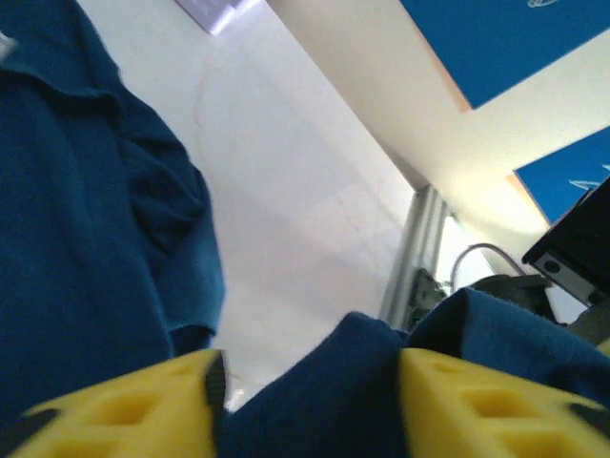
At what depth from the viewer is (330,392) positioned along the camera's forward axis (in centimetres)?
9.2

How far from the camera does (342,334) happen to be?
0.305 ft

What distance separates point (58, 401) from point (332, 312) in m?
0.32

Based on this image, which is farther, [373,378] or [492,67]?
[492,67]

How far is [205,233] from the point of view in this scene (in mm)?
279

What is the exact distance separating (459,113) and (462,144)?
0.06 m

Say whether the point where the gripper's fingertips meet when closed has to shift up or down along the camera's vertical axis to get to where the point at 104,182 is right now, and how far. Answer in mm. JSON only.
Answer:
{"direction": "up", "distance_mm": 65}

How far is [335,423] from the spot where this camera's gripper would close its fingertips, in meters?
0.01

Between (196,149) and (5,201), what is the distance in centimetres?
16.2

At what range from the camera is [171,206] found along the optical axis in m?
0.27

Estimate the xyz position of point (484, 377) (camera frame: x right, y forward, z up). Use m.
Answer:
(0.035, 0.073, -0.029)

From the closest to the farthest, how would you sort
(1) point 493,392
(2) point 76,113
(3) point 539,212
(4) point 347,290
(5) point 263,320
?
1. (1) point 493,392
2. (2) point 76,113
3. (5) point 263,320
4. (4) point 347,290
5. (3) point 539,212

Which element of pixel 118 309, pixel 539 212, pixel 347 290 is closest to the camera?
pixel 118 309

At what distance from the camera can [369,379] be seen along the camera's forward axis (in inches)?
3.37

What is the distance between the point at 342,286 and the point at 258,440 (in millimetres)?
313

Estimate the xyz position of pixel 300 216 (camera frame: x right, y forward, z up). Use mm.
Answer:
(-5, 398, 13)

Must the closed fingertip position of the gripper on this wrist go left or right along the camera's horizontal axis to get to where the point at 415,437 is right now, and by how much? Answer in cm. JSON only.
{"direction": "right", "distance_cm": 2.3}

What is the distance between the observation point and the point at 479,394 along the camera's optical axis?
71 millimetres

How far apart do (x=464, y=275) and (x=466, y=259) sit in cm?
4.5

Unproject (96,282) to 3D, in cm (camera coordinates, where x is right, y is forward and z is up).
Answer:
(-12.0, 21.4, -3.1)

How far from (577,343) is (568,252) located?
0.235 feet

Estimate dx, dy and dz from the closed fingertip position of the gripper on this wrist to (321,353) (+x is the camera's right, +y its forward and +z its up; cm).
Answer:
(0.3, 0.2, 0.3)

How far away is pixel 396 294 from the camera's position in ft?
1.53

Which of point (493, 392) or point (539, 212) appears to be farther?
point (539, 212)

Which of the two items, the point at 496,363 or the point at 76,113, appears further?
the point at 76,113

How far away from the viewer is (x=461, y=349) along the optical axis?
8.8 centimetres

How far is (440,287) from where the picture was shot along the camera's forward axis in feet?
1.75
